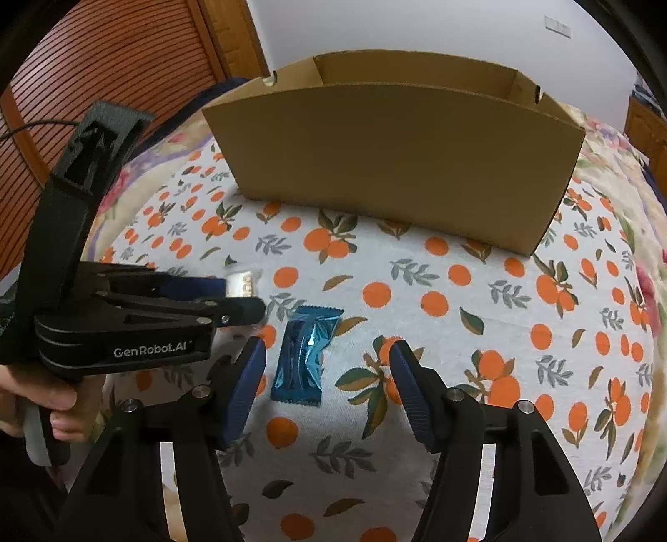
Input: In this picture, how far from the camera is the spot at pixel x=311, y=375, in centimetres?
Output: approximately 14.5 cm
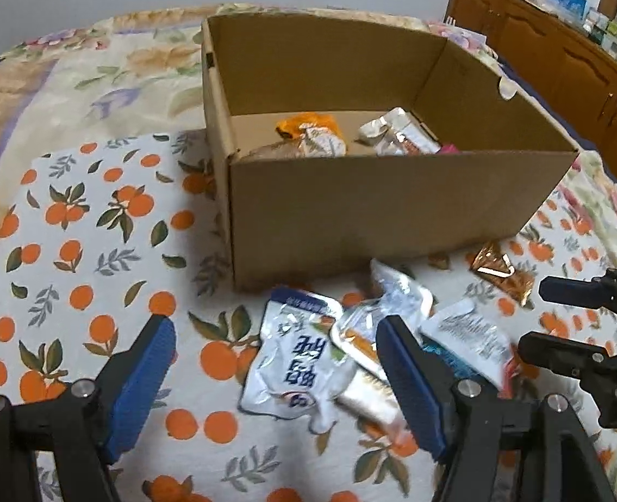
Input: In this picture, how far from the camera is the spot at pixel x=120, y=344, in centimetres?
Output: approximately 19.5 cm
